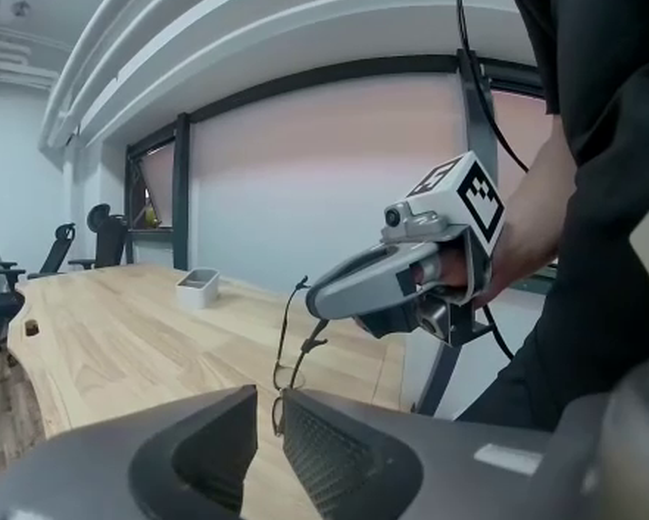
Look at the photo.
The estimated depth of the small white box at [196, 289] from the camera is 51.8cm.
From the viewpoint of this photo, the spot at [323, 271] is 114.9cm away.
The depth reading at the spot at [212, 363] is 31.7cm.
